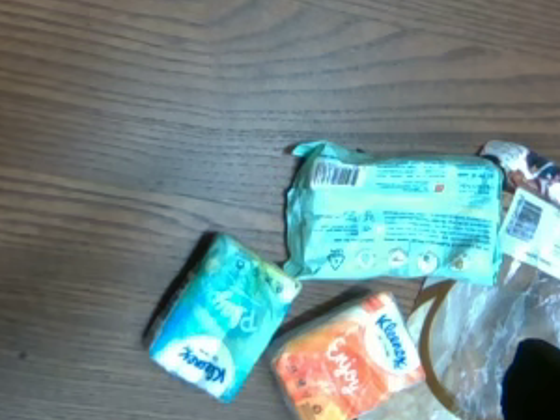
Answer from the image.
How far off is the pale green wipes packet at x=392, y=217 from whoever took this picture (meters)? approximately 0.331 m
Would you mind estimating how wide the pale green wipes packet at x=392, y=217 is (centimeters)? approximately 6.4 cm
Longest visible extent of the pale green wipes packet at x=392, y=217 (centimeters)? approximately 11.6 cm
